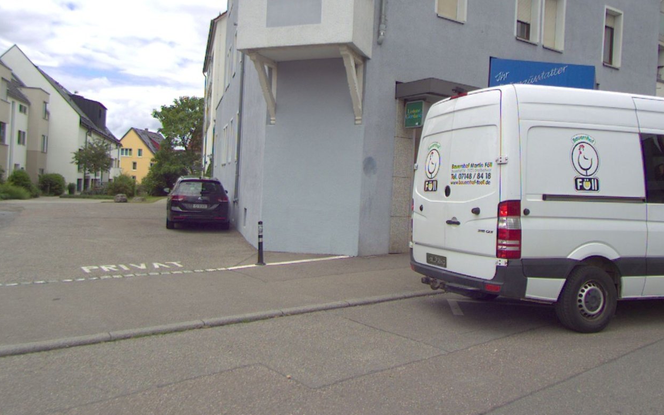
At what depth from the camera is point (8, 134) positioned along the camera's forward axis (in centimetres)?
3851

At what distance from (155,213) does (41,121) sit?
33.4 m

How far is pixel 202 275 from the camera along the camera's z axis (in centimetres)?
797

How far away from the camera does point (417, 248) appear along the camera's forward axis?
272 inches

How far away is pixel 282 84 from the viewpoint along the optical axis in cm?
1086

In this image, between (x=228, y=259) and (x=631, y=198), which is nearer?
(x=631, y=198)

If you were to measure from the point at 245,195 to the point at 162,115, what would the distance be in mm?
42435

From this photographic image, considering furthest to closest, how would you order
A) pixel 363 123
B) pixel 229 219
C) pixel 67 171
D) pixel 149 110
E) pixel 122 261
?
pixel 149 110, pixel 67 171, pixel 229 219, pixel 363 123, pixel 122 261

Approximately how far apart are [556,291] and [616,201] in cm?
121

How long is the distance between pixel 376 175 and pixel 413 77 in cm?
202

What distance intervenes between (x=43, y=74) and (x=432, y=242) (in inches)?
2060

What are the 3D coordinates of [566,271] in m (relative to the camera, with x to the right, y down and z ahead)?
(2.50, 0.66, 5.86)

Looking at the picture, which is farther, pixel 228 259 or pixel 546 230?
pixel 228 259

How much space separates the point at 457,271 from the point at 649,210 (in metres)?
2.26

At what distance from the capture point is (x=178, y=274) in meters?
7.80

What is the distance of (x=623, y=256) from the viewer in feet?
19.9

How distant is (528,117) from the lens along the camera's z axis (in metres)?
5.69

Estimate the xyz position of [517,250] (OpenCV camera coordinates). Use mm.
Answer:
(1885, 417, 5552)

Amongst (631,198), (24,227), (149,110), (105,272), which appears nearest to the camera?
(631,198)

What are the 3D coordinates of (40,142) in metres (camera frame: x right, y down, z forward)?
(-26.27, -5.61, 45.01)

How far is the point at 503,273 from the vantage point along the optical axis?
18.4ft

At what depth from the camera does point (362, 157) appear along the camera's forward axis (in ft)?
34.2

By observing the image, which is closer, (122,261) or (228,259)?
(122,261)
